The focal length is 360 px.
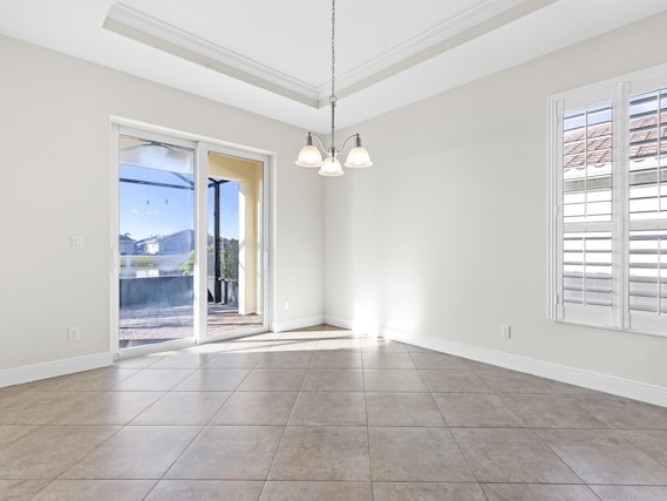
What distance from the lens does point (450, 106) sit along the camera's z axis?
3.92 metres

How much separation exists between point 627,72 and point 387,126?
249 cm

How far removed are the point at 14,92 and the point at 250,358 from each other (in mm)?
3147

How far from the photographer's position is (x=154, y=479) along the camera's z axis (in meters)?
1.86

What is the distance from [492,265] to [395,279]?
129 centimetres

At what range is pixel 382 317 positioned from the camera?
4717 mm

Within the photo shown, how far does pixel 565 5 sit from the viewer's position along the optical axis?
253cm

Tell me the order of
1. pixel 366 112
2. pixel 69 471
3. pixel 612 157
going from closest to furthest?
pixel 69 471 → pixel 612 157 → pixel 366 112

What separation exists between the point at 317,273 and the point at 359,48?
3.11 m

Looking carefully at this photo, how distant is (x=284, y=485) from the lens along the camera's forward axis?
5.86ft

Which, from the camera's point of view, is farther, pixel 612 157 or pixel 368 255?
pixel 368 255

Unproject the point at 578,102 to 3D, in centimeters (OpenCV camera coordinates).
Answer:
(209, -126, 297)

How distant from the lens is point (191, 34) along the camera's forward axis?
3.37m

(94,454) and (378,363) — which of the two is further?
(378,363)

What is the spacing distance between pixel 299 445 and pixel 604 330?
256 cm

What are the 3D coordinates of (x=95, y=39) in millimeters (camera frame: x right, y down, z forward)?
(-2014, -1793, 3158)

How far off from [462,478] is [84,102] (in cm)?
427

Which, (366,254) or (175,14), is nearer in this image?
(175,14)

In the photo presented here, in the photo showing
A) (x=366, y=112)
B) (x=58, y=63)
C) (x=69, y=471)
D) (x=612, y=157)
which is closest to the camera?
(x=69, y=471)

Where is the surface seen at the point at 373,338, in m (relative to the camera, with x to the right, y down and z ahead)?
(0.53, 1.14, 4.66)

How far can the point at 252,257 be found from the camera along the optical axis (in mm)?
5135

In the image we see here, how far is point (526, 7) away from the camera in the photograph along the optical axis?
2669mm

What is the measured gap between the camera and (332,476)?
184 centimetres
